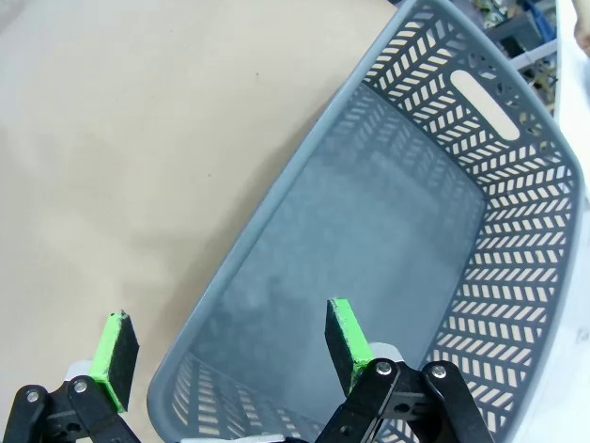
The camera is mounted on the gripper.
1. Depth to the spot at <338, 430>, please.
About 72 mm.
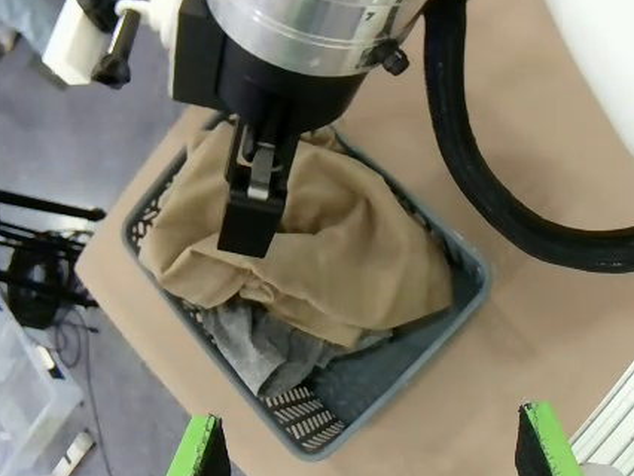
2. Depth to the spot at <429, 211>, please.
About 429 mm.
